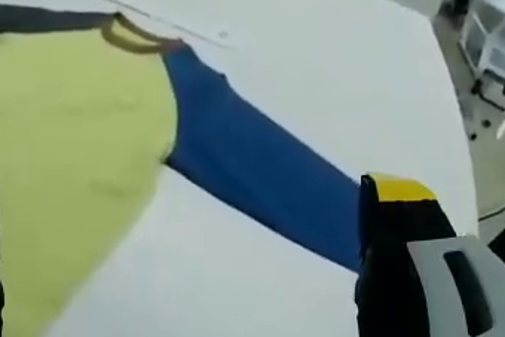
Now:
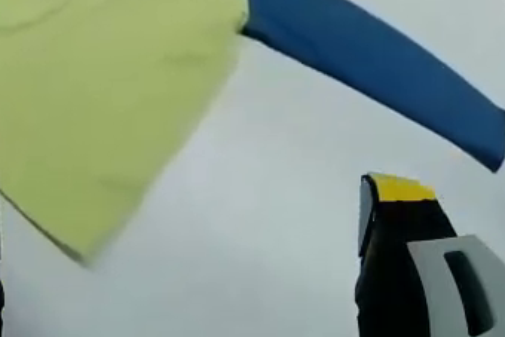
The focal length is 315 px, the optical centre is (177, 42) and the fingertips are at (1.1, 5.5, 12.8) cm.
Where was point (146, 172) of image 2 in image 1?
[66, 290]
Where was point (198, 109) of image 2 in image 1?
[113, 240]
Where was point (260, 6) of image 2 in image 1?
[188, 134]
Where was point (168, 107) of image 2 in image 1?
[88, 235]
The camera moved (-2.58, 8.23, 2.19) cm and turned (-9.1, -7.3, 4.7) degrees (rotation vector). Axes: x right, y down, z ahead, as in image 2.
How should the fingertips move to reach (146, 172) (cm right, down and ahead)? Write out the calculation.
In image 1: (66, 290)
Lens distortion: too large to triangulate
Depth ≈ 19.3 cm
Right of the camera ≈ -2.0 cm
Down from the camera ≈ 8.5 cm
From the fingertips = (right, down, depth) − fingertips = (-2.0, 8.5, 19.3) − (1.1, 5.5, 12.8) = (-3.1, 3.0, 6.5) cm
Is that point where the fingertips would close? no
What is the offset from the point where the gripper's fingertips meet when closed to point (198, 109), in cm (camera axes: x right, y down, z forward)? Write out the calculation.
In image 1: (113, 240)
Lens distortion: too large to triangulate
Depth ≈ 23.1 cm
Right of the camera = (x − centre x) × depth ÷ focal length = (198 − 177) × 23.1 ÷ 315 = 1.5 cm
Down from the camera = (y − centre y) × depth ÷ focal length = (109 − 42) × 23.1 ÷ 315 = 4.9 cm
From the fingertips = (right, down, depth) − fingertips = (1.5, 4.9, 23.1) − (1.1, 5.5, 12.8) = (0.4, -0.6, 10.3) cm
Is that point where the fingertips would close? no
